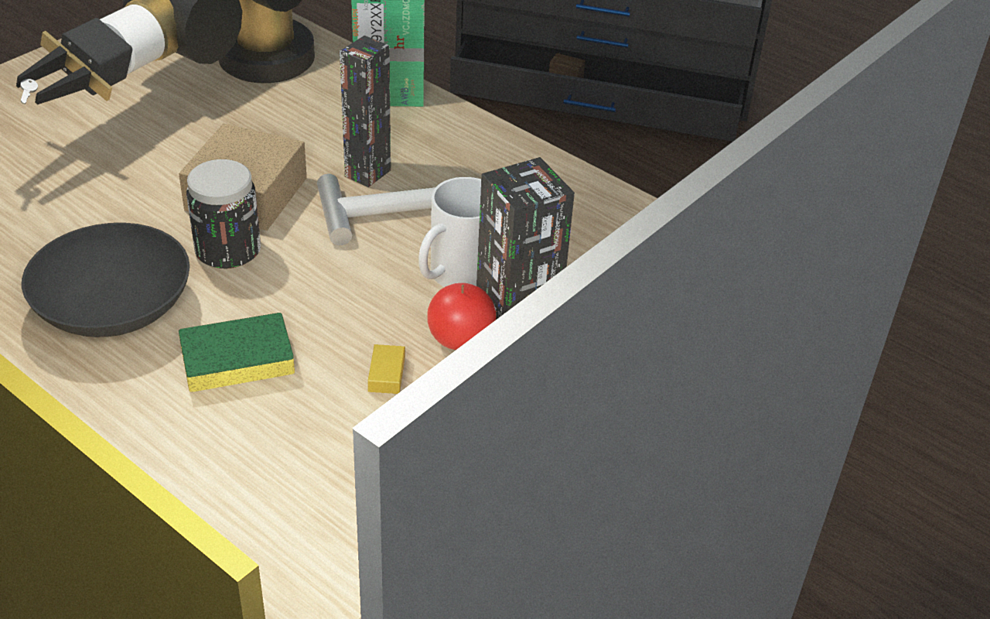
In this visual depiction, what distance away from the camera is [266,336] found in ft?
4.452

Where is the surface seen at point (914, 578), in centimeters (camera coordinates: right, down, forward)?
(74.7, 47.8, 227.1)

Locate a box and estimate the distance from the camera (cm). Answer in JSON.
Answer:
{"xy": [366, 110], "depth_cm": 153.2}

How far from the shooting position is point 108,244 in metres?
1.460

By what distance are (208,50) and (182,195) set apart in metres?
0.229

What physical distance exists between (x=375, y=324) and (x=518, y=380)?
2.158 ft

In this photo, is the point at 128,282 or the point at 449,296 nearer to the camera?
the point at 449,296

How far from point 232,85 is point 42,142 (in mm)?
269

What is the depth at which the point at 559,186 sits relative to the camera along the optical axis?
1.319 metres

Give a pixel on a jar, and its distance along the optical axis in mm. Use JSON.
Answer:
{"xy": [223, 213], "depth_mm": 1420}

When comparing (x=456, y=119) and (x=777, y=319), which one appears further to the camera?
(x=456, y=119)

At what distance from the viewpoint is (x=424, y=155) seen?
166.8cm

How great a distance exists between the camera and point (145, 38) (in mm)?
1578

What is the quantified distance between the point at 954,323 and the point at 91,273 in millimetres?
1987

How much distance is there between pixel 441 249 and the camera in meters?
1.440

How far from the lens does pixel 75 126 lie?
5.515ft

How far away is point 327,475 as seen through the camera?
1.254m

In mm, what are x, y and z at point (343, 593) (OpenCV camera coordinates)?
(-136, 256, 1151)

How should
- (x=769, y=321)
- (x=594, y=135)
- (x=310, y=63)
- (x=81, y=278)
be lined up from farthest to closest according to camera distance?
(x=594, y=135)
(x=310, y=63)
(x=81, y=278)
(x=769, y=321)
